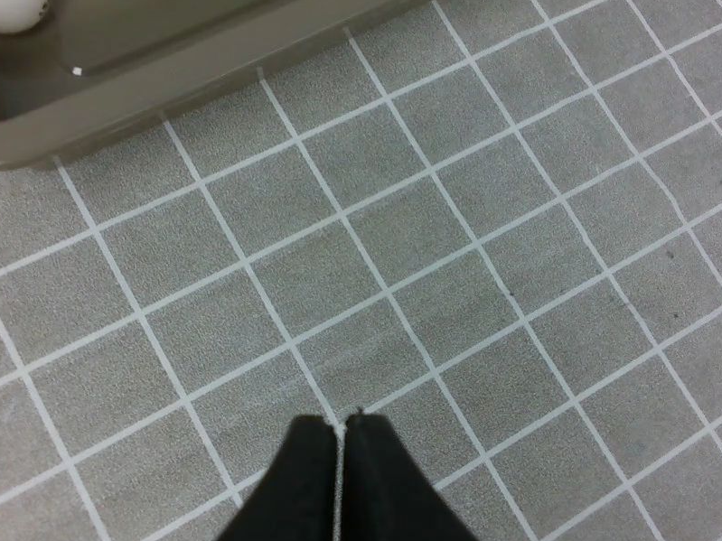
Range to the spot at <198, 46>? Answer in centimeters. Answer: Around 25.8 cm.
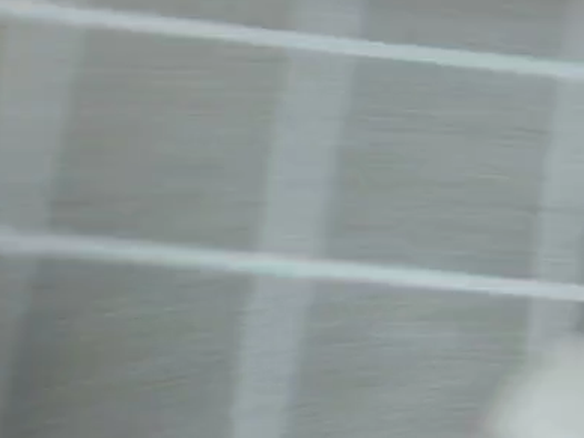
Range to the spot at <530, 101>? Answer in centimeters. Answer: Around 23.8 cm.
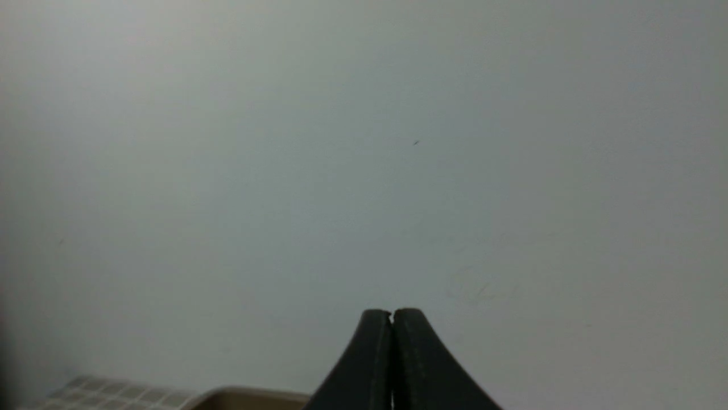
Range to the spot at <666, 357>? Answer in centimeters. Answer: Around 57.2 cm.
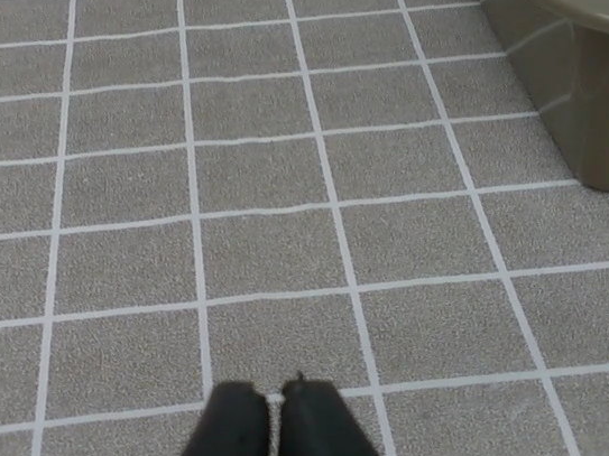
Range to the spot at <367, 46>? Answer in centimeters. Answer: Around 41.2 cm.
